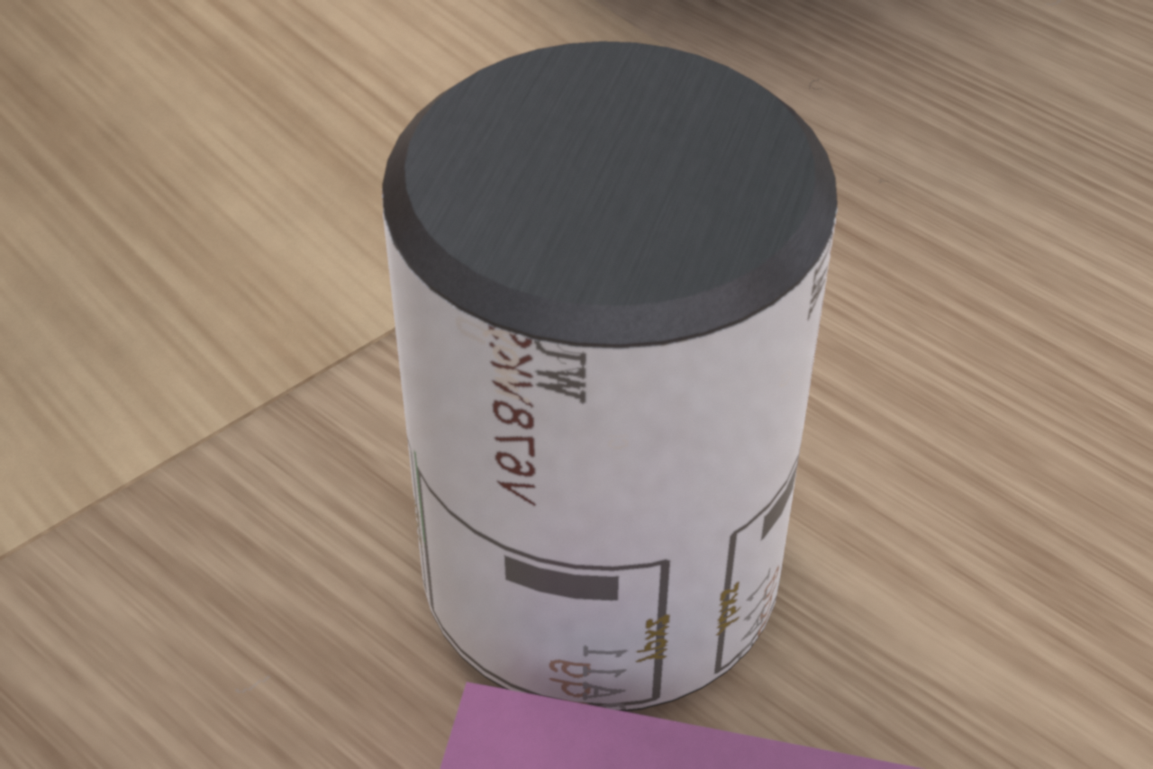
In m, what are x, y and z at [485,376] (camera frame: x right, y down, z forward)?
(-0.014, -0.001, 0.259)

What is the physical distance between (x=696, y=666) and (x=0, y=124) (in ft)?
0.829

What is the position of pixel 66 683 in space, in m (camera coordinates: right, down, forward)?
(-0.101, 0.059, 0.329)

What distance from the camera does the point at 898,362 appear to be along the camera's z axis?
1.278 ft

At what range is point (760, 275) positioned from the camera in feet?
0.824

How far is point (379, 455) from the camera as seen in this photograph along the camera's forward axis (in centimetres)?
37.0

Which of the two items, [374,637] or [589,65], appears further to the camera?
[374,637]

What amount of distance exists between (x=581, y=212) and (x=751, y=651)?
0.116 m

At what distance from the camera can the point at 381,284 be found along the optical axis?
405mm

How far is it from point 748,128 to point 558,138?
3.2cm

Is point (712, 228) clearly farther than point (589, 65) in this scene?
No

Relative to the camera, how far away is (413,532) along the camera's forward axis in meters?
0.355

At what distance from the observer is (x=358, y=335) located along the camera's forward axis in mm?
393

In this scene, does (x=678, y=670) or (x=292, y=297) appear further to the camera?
(x=292, y=297)

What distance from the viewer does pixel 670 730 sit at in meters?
0.291

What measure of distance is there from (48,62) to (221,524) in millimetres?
178

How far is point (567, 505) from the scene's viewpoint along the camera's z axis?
10.80 inches

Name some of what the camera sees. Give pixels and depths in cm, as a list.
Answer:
- can (605, 361): 24.8 cm
